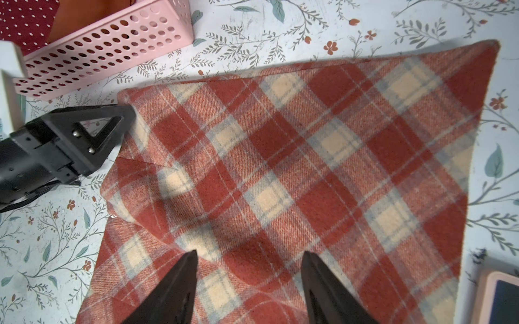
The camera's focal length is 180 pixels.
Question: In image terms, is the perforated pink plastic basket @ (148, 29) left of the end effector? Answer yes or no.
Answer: Yes

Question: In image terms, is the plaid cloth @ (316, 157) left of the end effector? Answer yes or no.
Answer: No

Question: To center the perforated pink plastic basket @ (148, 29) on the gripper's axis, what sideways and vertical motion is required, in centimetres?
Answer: 13.9 left / 12.4 up

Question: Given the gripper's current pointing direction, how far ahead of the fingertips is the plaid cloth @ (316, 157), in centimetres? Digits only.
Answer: 13.7

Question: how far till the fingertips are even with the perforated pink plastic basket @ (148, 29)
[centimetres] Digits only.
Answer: 21.8

